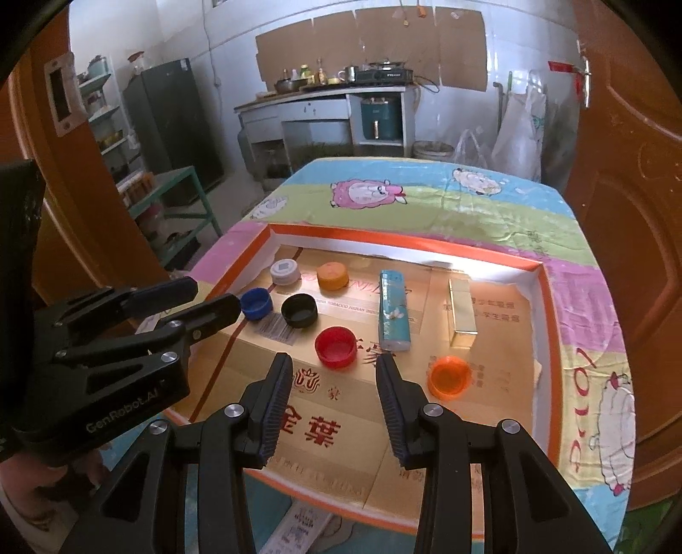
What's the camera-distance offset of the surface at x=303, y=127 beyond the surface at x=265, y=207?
about 1.26m
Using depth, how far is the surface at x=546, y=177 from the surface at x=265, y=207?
about 1.41m
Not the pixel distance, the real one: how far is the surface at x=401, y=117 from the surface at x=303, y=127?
about 0.75m
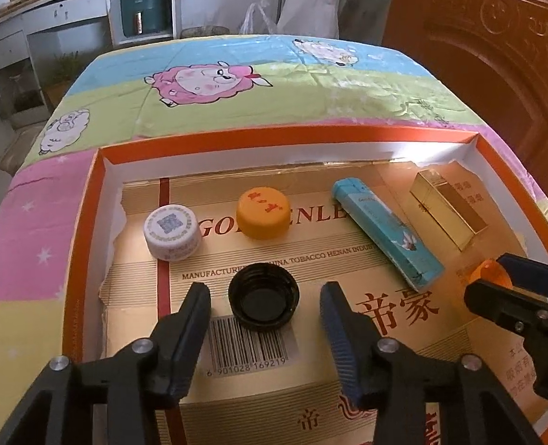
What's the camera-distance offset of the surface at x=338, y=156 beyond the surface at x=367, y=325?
about 0.11m
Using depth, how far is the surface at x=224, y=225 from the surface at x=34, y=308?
about 0.12m
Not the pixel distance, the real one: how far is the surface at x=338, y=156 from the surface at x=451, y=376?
about 0.16m
